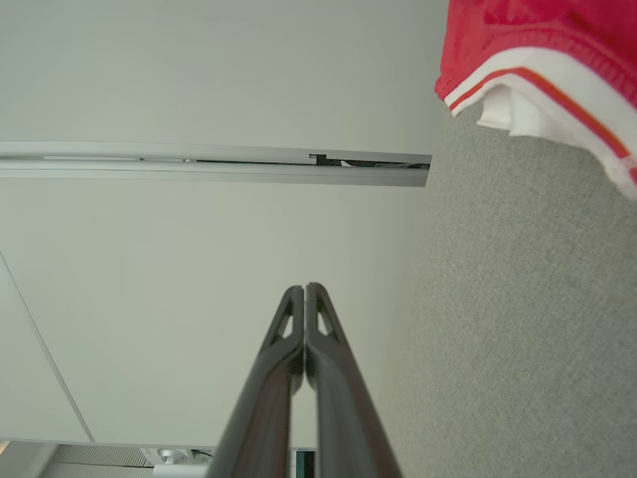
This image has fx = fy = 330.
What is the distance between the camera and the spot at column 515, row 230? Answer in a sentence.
That's 21.5 cm.
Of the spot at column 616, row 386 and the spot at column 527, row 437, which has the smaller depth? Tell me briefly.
the spot at column 616, row 386
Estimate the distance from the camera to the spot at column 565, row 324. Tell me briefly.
Approximately 17.0 cm.
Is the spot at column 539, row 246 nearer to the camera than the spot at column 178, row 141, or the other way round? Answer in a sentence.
It's the spot at column 539, row 246.
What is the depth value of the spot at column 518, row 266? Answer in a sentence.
Its depth is about 21.1 cm.
